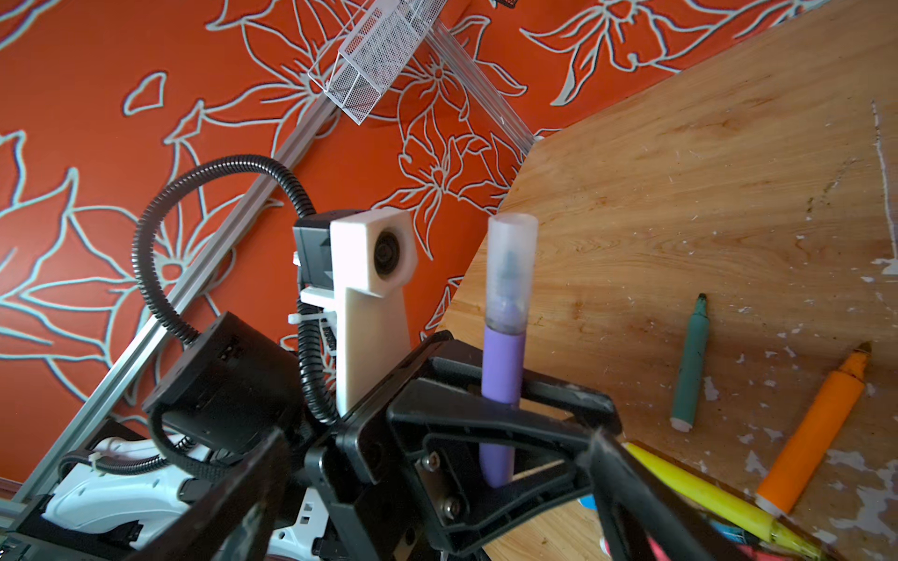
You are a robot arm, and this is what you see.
If the green pen at (690,370) and the purple pen at (503,374) swapped places, would the green pen at (690,370) look bigger to the camera afterward?
Answer:
yes
In a depth image where larger numbers mean farther from the camera, which would have the smaller value, the green pen at (690,370) or the purple pen at (503,374)?
Answer:
the purple pen
From the camera's view, which side of the purple pen at (503,374) should you push, right or left, to slide it toward the green pen at (690,370)?
Answer:
left
With the origin at the green pen at (690,370) and x increasing to the left in the image, is the purple pen at (503,374)'s x coordinate negative or positive?
Answer:
positive
